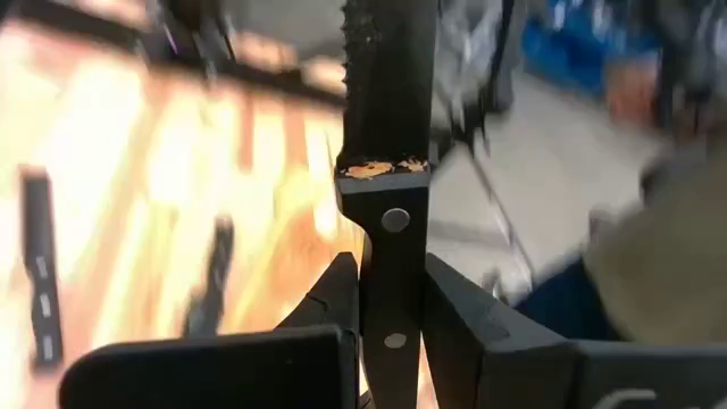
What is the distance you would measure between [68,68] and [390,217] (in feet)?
2.10

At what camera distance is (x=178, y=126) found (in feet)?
1.76

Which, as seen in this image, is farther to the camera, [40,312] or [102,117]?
[102,117]

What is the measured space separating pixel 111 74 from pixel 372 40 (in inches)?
24.87

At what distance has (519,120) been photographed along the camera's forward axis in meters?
3.66

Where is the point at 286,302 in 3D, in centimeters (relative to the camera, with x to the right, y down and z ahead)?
(-9.3, 11.1, 43.2)

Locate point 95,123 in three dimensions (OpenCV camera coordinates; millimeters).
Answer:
(-353, -111, 477)

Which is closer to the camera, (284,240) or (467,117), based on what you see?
(284,240)

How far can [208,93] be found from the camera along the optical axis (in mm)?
614

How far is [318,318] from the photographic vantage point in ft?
0.22

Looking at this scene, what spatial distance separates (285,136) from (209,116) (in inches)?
4.83

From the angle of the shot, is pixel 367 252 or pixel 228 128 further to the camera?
pixel 228 128

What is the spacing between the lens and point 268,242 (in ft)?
1.56

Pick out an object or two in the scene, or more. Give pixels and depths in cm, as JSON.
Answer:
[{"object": "black-handled serrated knife", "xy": [389, 136], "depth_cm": 7.9}]

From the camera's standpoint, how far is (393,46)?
0.07m

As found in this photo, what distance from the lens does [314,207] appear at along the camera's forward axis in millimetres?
549

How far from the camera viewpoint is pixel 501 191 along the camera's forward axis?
262.2cm

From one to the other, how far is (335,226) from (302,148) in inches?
6.56
